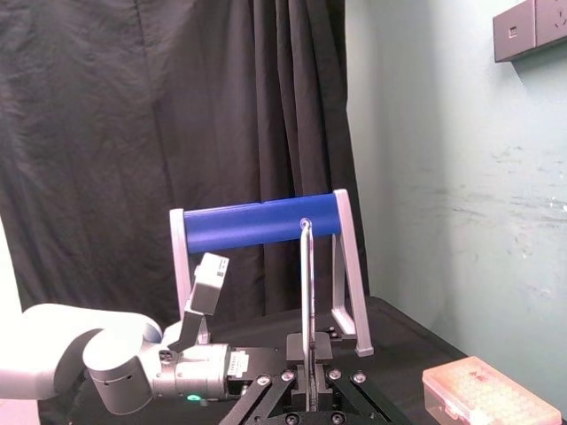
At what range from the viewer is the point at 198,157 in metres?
1.22

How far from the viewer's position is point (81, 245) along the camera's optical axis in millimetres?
1303

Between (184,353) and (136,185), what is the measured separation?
1.01 m

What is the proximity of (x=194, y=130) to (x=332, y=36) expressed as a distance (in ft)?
1.84

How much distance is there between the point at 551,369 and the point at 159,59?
4.511 feet

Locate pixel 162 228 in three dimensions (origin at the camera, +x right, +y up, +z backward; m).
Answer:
(-0.455, -0.039, -1.273)

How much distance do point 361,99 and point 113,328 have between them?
1.18 metres

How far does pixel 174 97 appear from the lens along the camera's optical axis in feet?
3.92

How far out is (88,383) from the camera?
0.59 meters

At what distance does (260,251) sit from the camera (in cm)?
115.1

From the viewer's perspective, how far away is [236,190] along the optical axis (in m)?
1.20

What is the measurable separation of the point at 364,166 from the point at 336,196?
2.648 feet

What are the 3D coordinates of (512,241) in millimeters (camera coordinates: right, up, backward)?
(494, -51, -758)

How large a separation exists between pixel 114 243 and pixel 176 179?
347mm

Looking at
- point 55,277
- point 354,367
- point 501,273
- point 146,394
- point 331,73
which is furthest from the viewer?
point 55,277

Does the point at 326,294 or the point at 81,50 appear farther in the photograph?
the point at 81,50

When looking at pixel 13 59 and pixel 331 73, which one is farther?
pixel 13 59

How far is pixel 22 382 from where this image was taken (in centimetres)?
35.5

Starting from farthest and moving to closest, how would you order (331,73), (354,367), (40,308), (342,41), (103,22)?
(103,22)
(342,41)
(331,73)
(354,367)
(40,308)

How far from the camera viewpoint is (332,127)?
36.26 inches

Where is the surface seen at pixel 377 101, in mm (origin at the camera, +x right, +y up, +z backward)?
(312, 402, -1195)

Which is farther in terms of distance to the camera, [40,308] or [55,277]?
[55,277]

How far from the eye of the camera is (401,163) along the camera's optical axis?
111.7 centimetres
